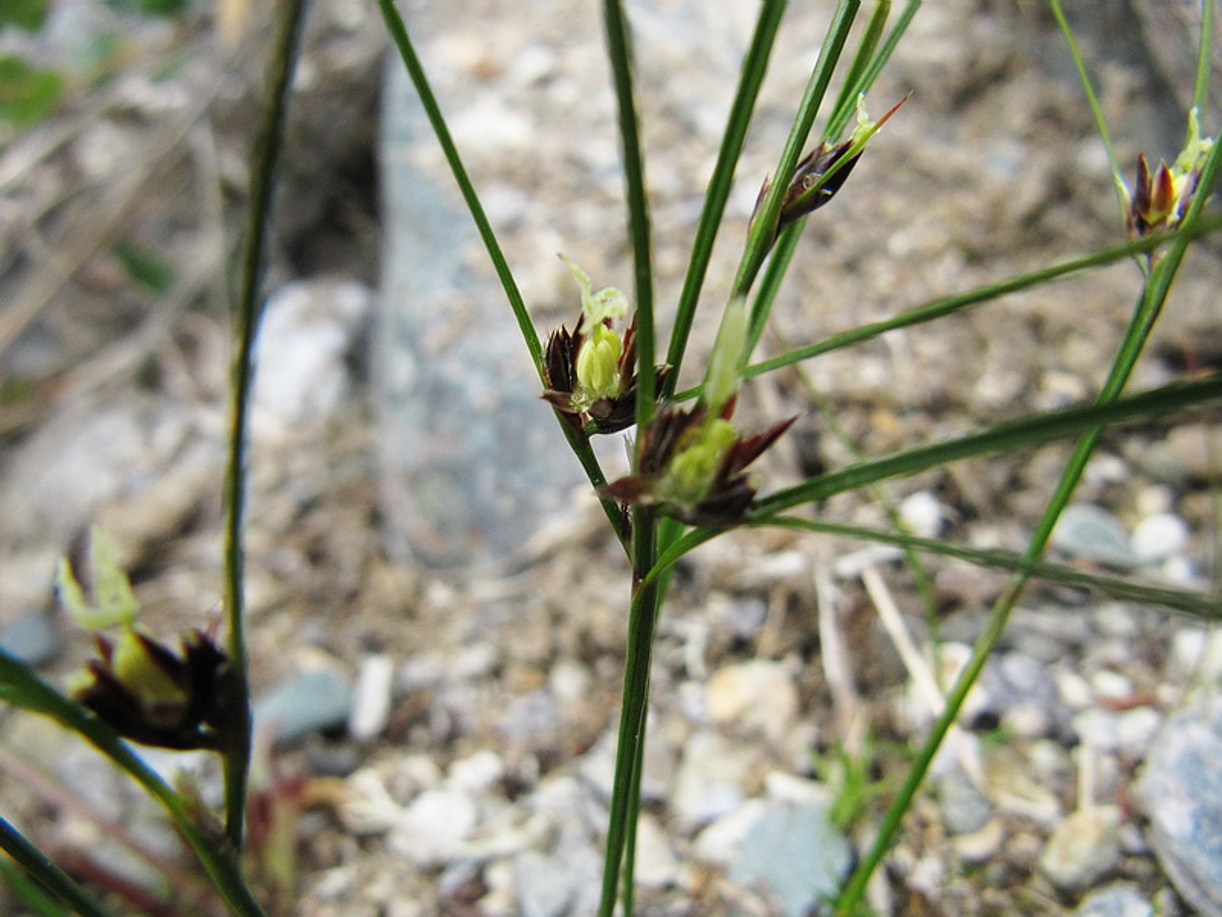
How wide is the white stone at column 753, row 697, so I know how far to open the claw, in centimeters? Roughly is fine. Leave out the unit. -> 1
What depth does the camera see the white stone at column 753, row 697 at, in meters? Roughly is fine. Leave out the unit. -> 0.16
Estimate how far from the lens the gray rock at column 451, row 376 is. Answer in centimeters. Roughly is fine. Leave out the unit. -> 21
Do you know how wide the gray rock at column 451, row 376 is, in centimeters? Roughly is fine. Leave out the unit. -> 3
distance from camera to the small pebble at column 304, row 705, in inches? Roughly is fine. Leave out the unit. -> 7
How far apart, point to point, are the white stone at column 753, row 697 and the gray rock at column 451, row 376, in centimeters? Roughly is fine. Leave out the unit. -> 7
